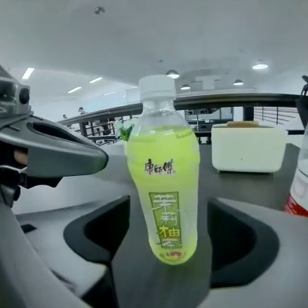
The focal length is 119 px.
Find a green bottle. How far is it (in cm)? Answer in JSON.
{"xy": [163, 189], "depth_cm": 10.0}
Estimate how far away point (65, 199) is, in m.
0.22
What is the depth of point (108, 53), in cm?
262.3
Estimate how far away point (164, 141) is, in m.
0.10
